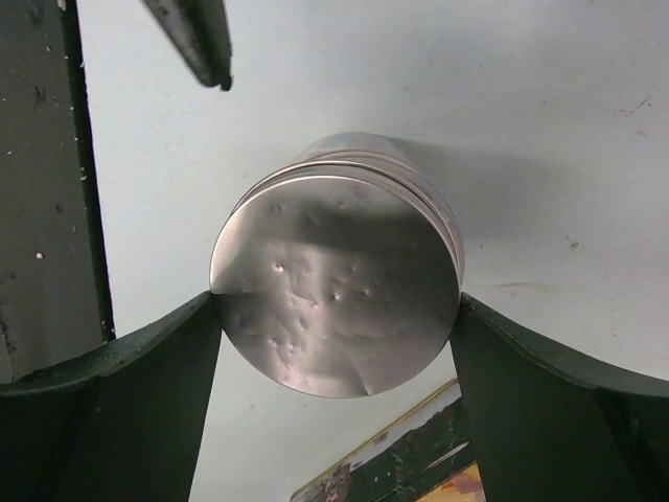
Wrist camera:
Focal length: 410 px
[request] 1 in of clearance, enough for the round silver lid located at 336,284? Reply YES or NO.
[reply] NO.
